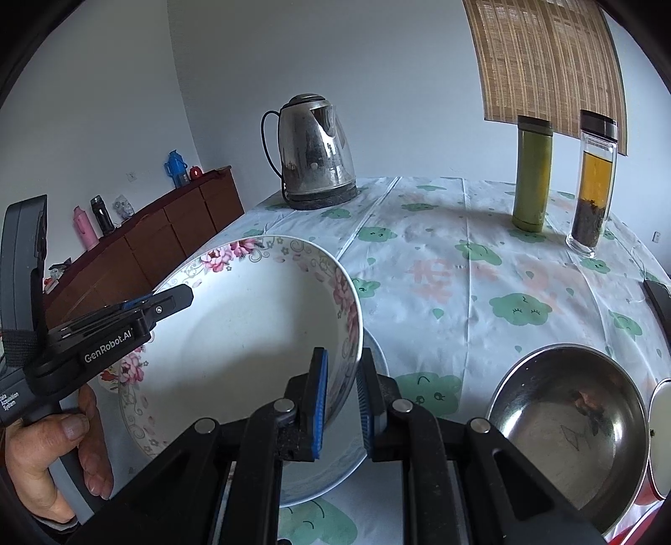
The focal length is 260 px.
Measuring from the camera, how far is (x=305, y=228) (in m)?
0.441

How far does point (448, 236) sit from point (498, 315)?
0.160 meters

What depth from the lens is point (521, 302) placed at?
0.718ft

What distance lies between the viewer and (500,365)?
0.573 feet

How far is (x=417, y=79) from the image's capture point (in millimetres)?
1133

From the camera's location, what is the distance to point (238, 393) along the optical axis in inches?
6.30

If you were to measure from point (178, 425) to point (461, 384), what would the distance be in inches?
8.24

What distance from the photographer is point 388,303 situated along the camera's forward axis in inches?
10.15

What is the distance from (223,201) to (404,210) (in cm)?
215.1

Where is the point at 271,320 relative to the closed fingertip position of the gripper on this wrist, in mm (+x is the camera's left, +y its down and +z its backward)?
(47, -14, -46)

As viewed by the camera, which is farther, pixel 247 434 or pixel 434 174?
pixel 434 174

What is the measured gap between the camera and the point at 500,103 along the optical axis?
1041 mm

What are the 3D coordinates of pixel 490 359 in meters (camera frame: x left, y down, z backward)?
(-0.126, 0.059, -0.181)

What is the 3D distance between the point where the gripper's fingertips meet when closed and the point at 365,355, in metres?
0.026

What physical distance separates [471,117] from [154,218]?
7.436 feet

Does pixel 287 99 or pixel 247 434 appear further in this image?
pixel 287 99

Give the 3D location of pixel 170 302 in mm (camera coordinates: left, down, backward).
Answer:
(123, 10, -161)

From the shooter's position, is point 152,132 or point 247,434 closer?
point 247,434

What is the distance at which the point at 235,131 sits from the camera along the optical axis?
5.966 feet

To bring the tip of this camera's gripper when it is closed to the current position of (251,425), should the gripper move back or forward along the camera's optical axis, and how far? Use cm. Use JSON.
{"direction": "back", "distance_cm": 6.5}

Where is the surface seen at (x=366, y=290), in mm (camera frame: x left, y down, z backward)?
(-31, 2, -279)

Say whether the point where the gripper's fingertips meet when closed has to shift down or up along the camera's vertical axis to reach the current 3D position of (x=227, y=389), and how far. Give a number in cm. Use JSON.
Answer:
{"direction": "down", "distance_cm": 3.5}

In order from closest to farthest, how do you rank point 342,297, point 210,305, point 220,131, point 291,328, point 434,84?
1. point 342,297
2. point 291,328
3. point 210,305
4. point 434,84
5. point 220,131

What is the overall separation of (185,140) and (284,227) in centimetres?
248.0

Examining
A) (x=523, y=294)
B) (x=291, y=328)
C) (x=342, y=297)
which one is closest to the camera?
(x=342, y=297)

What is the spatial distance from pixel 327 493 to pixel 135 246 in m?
1.958

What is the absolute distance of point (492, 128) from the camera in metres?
1.151
